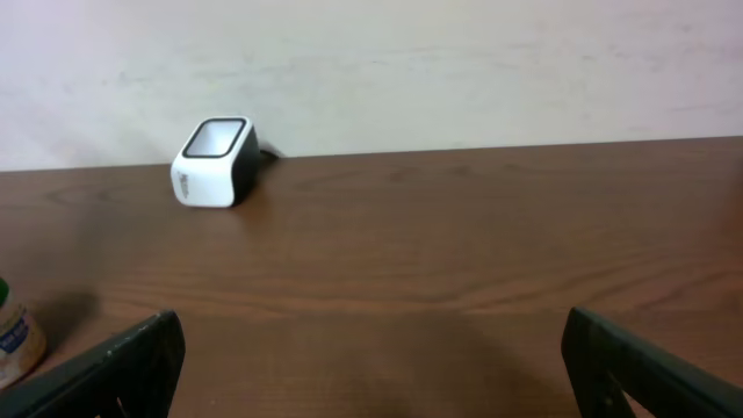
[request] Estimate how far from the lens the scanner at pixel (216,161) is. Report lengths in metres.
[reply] 0.459
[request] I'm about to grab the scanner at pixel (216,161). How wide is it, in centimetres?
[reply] 11.6
